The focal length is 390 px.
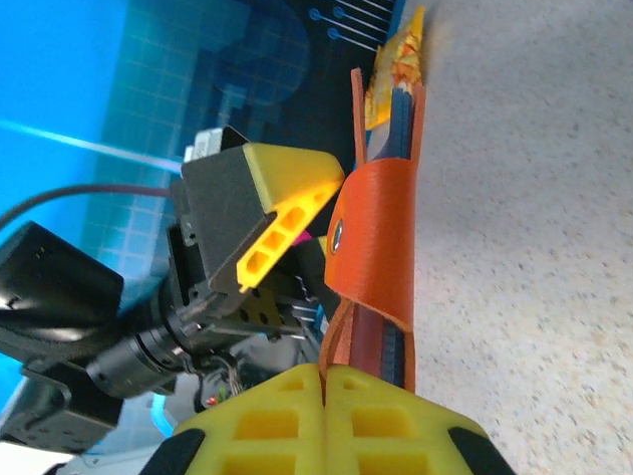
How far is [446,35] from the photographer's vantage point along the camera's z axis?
479mm

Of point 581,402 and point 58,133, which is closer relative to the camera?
point 581,402

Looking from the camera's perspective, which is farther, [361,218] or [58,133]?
[58,133]

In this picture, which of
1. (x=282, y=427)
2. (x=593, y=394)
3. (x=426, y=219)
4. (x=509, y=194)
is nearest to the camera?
(x=282, y=427)

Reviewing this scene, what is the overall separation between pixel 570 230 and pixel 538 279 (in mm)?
40

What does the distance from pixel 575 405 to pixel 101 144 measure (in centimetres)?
66.5

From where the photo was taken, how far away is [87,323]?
0.683ft

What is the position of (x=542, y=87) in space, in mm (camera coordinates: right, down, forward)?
(181, -120, 312)

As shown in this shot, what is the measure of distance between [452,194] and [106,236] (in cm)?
52.5

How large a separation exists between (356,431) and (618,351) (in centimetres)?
21.8

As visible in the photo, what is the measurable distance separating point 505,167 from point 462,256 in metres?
0.086

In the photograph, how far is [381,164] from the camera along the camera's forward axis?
0.345 ft

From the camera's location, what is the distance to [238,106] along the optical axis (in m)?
0.656

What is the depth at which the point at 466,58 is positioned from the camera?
0.426 m

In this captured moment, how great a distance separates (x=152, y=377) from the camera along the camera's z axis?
0.231 metres

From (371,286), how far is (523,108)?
1.007 ft

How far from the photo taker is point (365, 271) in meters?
0.097

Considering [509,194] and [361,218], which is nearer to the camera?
[361,218]

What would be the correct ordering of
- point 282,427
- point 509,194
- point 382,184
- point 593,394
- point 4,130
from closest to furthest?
point 282,427, point 382,184, point 593,394, point 509,194, point 4,130

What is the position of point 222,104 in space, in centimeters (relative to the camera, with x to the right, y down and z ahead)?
(-15.6, -21.9, 64.9)

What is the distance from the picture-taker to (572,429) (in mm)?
229

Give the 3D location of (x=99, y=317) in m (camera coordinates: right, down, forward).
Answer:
(-0.118, 0.044, 0.212)

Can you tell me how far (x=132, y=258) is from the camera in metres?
0.638
